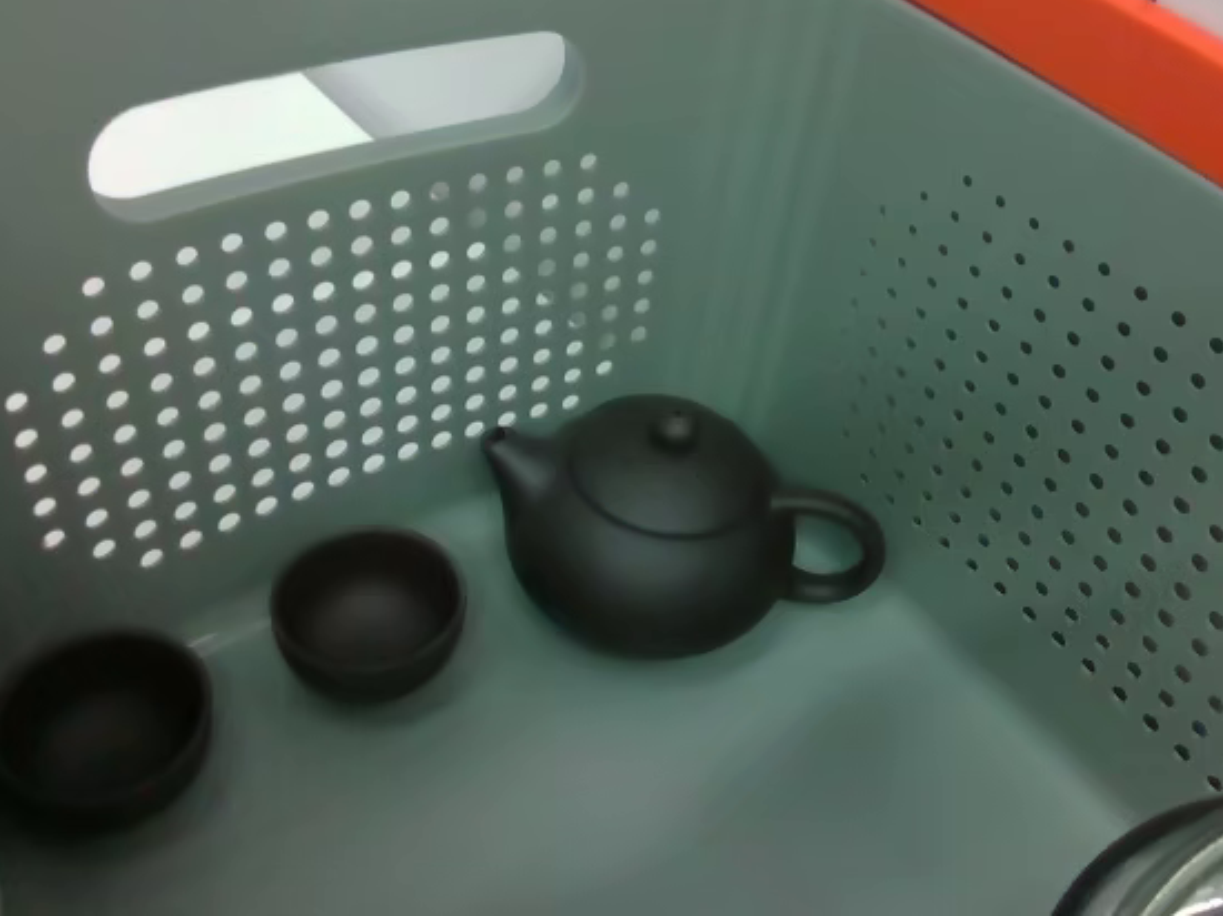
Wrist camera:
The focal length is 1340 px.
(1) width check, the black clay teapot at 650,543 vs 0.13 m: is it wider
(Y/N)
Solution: N
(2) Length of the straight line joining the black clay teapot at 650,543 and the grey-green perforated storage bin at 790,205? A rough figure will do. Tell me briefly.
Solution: Estimated: 0.11 m.
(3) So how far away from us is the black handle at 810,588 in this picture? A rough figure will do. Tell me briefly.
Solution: It's about 0.39 m away.
